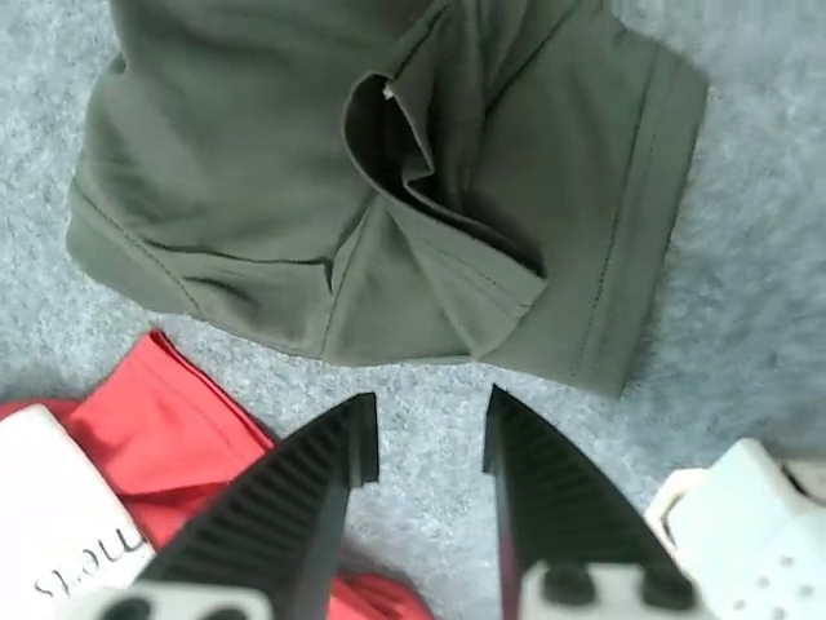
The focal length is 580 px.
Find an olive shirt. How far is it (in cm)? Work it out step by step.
Location: (285, 110)
Edges: (85, 138), (676, 205)
Apparent size = sqrt((676 - 85)**2 + (205 - 138)**2) = 595 px
Actual size ~ 21.1 cm
Depth = focal length * actual size / apparent size = 580 * 21.1 / 595 = 20.6 cm
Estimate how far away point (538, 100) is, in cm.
20.0
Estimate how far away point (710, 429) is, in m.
0.21
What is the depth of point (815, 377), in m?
0.20
